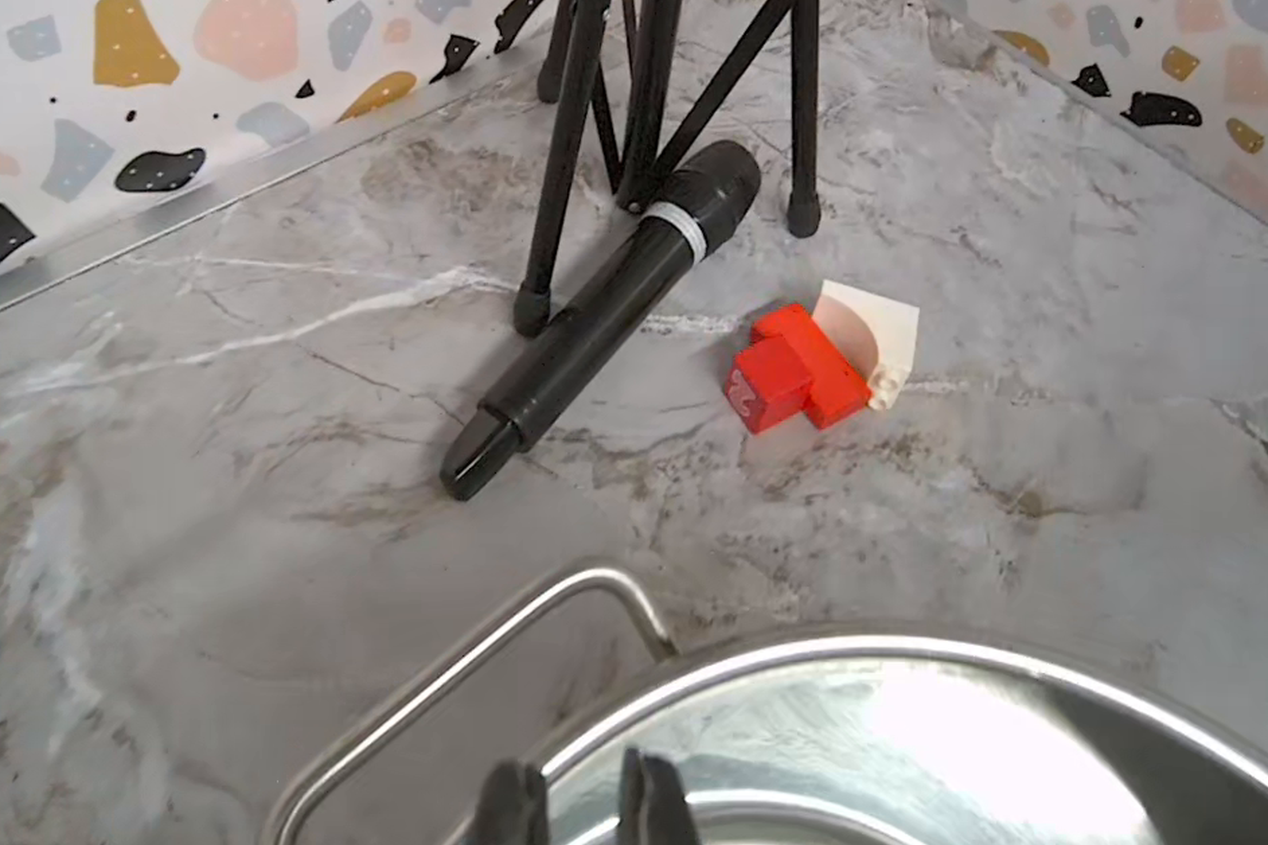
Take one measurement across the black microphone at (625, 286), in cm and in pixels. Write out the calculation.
Real size ≈ 22.8 cm
Endpoints: (441, 482), (750, 154)
Size in the image = √((750 − 441)² + (482 − 154)²) = 451 px
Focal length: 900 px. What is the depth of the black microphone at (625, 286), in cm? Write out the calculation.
Depth = focal length × real size / size in the image = 900 × 22.8 / 451 = 45.5 cm
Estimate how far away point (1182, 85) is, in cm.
61.5
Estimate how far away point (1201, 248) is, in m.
0.520
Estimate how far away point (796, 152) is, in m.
0.465
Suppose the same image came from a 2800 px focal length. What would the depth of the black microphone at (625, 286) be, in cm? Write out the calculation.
Depth = focal length × real size / size in the image = 2800 × 22.8 / 451 = 141.6 cm
